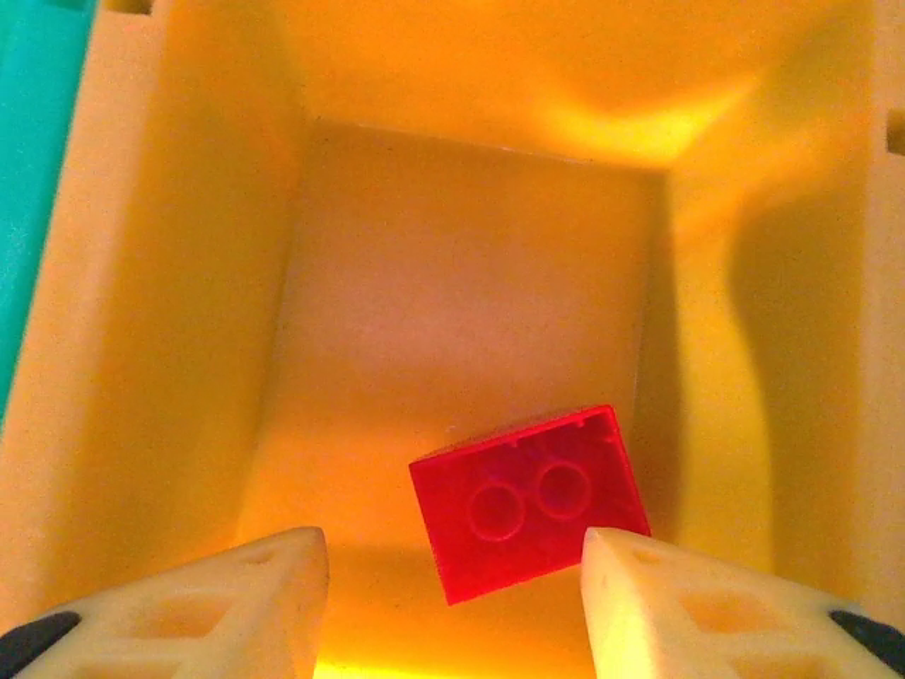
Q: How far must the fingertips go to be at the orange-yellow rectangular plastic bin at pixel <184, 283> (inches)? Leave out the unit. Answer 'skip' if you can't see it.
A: 2.5
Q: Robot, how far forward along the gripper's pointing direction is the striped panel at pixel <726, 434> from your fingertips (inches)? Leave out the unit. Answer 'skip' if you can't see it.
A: skip
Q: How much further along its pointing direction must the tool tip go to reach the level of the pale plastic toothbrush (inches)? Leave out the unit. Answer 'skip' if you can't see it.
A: skip
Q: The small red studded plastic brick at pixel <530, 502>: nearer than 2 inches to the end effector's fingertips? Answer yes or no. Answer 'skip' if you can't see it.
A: yes
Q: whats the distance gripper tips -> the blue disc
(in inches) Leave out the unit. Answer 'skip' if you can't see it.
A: skip
